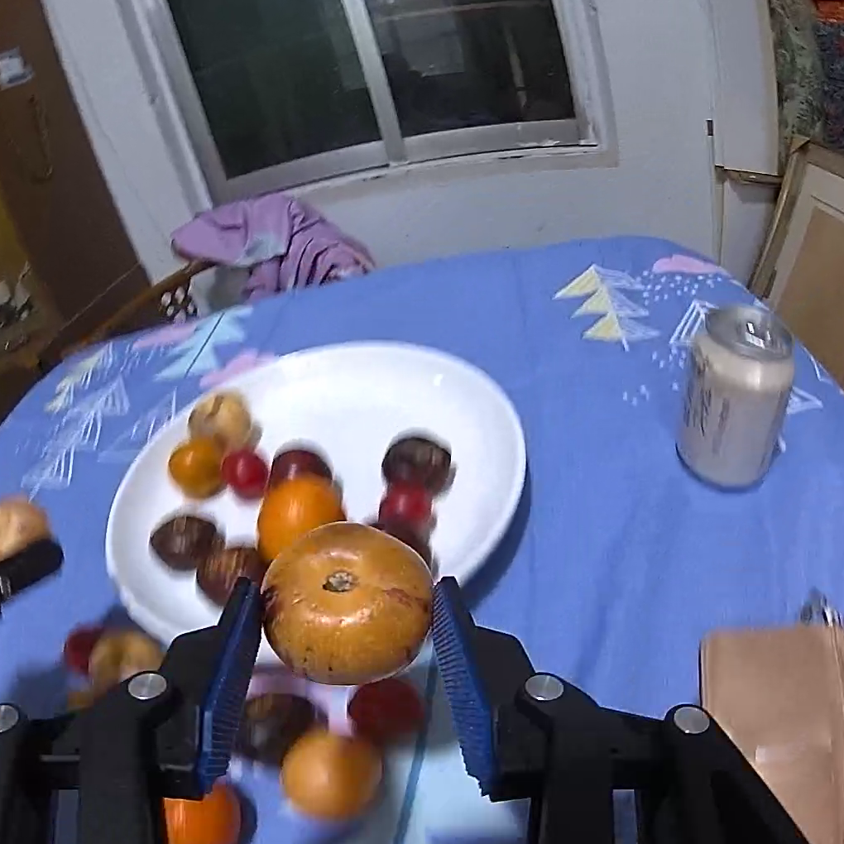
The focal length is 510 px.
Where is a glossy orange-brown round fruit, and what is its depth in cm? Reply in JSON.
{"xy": [347, 611], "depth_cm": 11.6}
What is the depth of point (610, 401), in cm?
31.6
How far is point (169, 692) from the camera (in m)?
0.07
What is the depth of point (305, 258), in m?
0.98
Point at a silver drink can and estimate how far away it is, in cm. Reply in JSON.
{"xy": [732, 415], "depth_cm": 20.6}
